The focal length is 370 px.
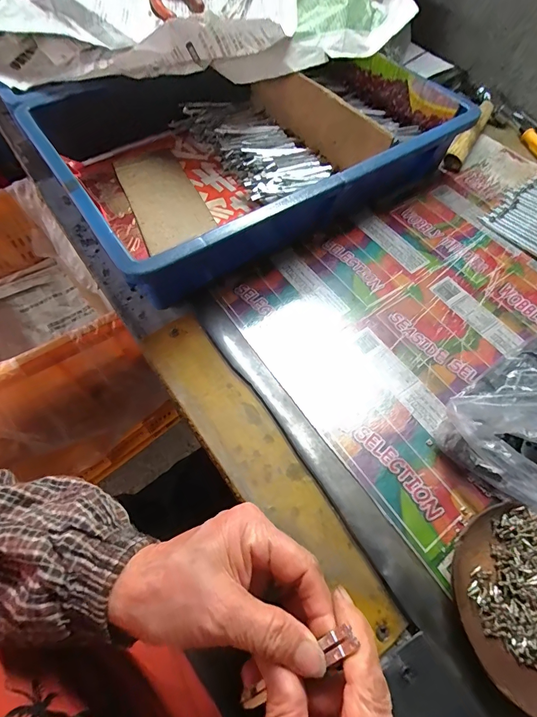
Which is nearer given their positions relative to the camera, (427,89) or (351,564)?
(351,564)

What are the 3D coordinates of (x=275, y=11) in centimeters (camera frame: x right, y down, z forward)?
(0.8, -42.4, 44.2)

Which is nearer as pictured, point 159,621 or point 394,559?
point 159,621

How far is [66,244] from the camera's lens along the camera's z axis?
0.592 meters

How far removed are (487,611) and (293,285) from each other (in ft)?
0.953

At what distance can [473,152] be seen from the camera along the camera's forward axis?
489 mm

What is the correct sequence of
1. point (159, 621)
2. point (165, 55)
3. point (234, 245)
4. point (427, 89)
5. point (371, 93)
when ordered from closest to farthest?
1. point (159, 621)
2. point (234, 245)
3. point (165, 55)
4. point (427, 89)
5. point (371, 93)

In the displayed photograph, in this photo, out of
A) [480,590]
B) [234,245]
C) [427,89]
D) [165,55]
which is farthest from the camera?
[427,89]

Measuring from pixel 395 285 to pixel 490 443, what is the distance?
0.578 feet

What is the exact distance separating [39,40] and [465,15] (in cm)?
56.7

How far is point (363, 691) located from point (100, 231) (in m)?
0.336

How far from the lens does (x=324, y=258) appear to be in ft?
1.294

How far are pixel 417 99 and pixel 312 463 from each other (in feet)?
1.439

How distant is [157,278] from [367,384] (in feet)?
0.652

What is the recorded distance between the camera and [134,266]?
0.280 meters

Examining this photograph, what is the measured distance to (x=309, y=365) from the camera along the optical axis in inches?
13.06

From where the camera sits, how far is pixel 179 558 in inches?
7.73

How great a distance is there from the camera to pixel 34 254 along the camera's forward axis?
0.677 meters

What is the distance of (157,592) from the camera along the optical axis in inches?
7.38

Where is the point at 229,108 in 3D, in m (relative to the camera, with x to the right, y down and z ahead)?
(-0.052, -0.332, 0.482)

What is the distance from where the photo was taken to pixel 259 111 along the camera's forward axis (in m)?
0.490

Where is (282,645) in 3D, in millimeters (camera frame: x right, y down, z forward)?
(7, 140, 186)

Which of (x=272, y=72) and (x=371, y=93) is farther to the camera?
(x=371, y=93)
